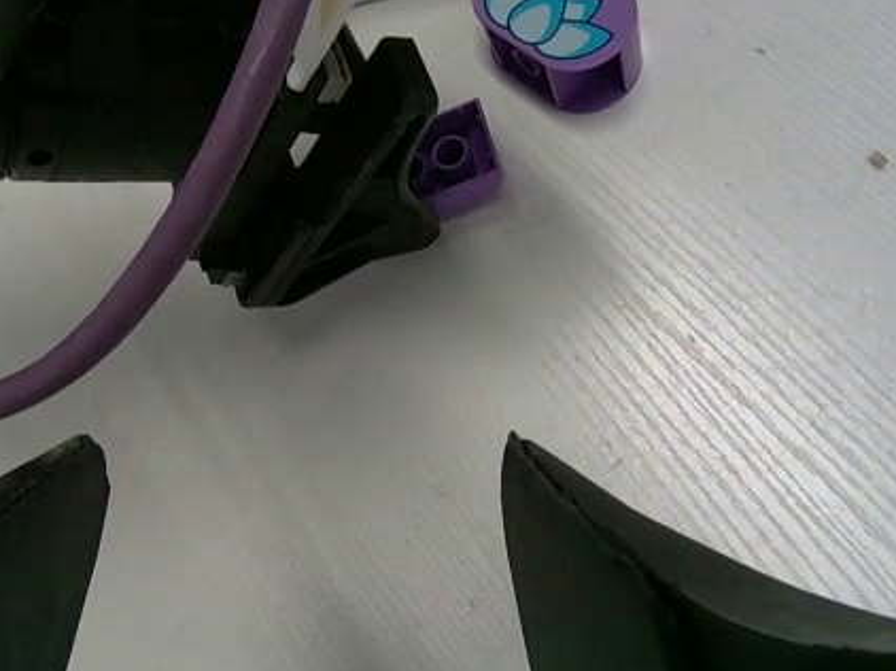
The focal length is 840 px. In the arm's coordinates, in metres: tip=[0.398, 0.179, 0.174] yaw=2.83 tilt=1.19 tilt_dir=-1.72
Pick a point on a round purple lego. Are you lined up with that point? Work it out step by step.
Round purple lego: at (557, 13)
Spot straight below the gripper: (483, 526)
Offset right in the picture ≈ 0.041 m
Offset up in the picture ≈ 0.171 m
Picture right, in the arm's axes = (cos(yaw), sin(yaw)) = (cos(2.83), sin(2.83)) = (-0.952, 0.307)
Picture up, in the arm's axes = (-sin(yaw), cos(yaw)) = (-0.307, -0.952)
Move = offset right × picture right + offset up × picture up = 0.041 × (-0.952, 0.307) + 0.171 × (-0.307, -0.952) = (-0.092, -0.150) m
New position = tip + move = (0.398, 0.179) + (-0.092, -0.150) = (0.306, 0.029) m
Length of the move = √((-0.092)² + (-0.150)²) = 0.176 m
Lined up (within 0.02 m)? 0.176 ≥ 0.02, so no
